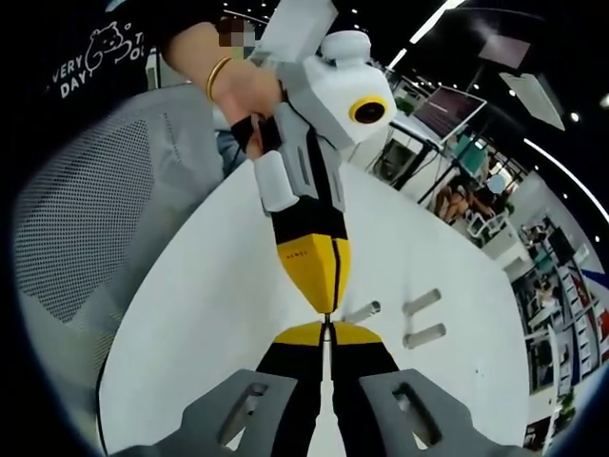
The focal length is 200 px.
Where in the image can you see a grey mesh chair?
(86, 238)

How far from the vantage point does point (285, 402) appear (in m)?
0.042

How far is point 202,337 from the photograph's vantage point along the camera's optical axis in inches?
6.21

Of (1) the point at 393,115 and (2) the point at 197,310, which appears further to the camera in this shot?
(2) the point at 197,310

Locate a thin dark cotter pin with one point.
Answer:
(326, 320)

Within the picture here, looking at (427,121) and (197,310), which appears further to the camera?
(427,121)

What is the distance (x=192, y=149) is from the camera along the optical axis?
0.238m

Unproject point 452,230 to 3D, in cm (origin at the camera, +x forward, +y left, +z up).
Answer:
(57.4, -45.7, 0.6)

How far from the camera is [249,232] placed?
0.262 meters

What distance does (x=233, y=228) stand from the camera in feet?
0.834

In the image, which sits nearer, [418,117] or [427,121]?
[427,121]

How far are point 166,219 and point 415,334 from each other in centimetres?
38.9

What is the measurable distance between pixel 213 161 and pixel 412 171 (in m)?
0.784

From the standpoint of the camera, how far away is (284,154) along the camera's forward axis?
102 millimetres

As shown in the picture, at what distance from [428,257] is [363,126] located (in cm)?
37.4

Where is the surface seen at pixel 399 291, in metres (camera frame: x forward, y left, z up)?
(0.304, -0.135, -0.097)

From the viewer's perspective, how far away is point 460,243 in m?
0.549

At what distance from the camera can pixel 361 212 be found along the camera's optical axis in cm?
39.7

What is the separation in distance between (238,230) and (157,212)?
0.401 ft
